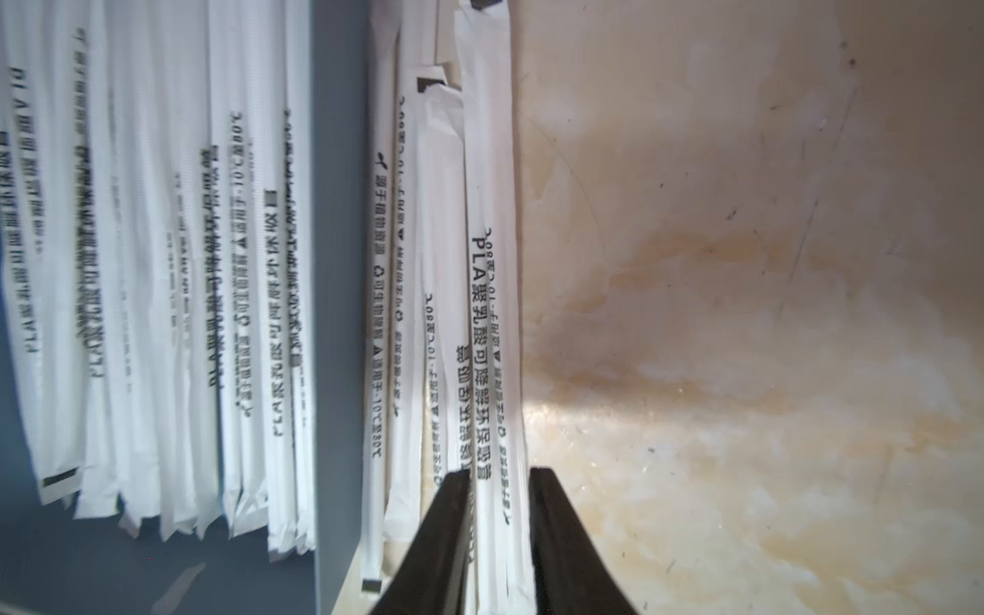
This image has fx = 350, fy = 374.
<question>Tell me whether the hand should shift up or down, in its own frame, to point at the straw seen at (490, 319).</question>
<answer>up</answer>
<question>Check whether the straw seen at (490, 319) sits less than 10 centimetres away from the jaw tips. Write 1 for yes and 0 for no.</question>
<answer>1</answer>
